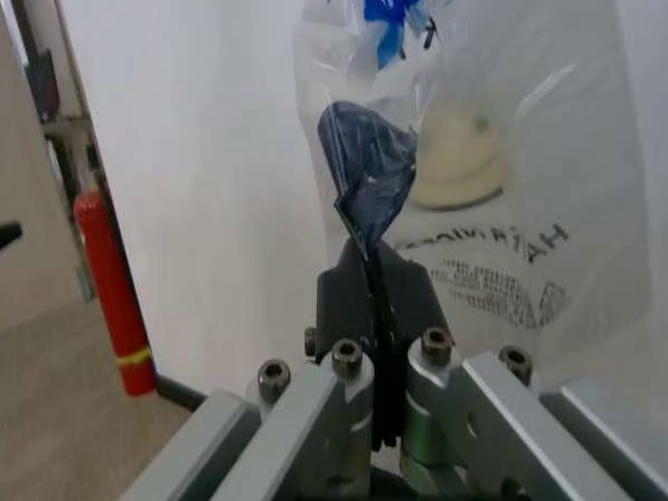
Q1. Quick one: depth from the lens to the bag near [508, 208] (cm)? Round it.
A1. 37

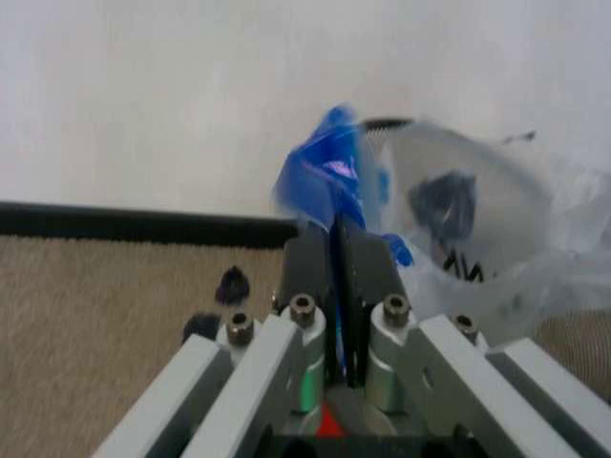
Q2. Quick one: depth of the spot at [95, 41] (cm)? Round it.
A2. 35

